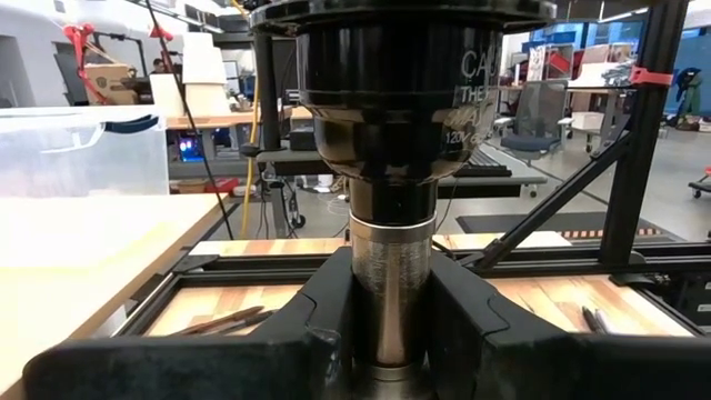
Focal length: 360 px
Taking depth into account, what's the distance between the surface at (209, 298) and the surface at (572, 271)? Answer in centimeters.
Approximately 46.7 centimetres
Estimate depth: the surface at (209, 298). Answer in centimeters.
Approximately 42.7 centimetres
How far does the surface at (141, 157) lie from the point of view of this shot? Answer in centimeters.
Approximately 76.7 centimetres
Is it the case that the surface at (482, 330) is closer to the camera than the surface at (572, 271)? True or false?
True
